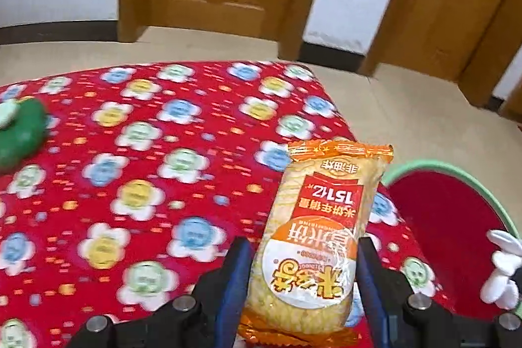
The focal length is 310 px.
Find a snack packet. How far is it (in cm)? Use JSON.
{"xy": [303, 267], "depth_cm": 10.5}
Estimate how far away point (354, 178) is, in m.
0.130
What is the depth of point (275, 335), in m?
0.100
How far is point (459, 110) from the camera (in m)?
1.731
